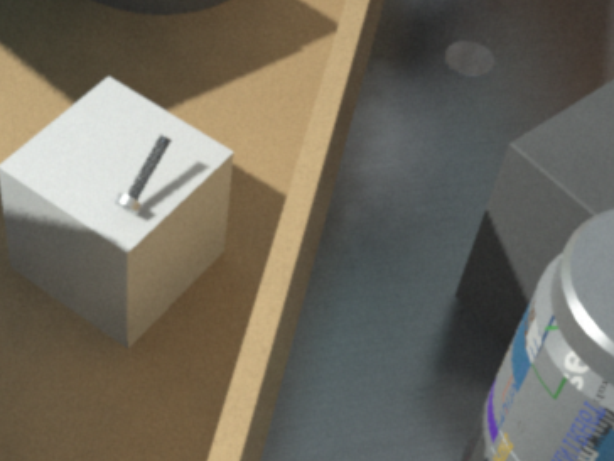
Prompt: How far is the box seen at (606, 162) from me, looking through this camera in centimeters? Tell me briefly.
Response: The box seen at (606, 162) sits 41.6 centimeters from the camera.

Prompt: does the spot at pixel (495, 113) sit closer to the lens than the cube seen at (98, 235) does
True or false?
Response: False

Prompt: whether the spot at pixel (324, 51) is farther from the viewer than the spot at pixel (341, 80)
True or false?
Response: True

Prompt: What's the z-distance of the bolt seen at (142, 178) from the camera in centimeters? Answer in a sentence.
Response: In camera coordinates, the bolt seen at (142, 178) has a depth of 41.2 centimeters.

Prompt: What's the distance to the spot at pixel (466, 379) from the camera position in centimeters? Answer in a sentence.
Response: Seen from the camera, the spot at pixel (466, 379) lies at a depth of 46.5 centimeters.

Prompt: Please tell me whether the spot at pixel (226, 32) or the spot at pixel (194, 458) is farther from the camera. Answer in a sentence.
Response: Comparing how far the spot at pixel (226, 32) and the spot at pixel (194, 458) are from the camera, the farther is the spot at pixel (226, 32).

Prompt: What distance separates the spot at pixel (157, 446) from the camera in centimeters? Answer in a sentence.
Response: Measured from the camera, the spot at pixel (157, 446) is 42.9 centimeters away.

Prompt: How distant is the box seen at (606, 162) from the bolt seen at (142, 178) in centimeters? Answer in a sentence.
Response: A string stretched from the bolt seen at (142, 178) to the box seen at (606, 162) would measure 16.0 centimeters.

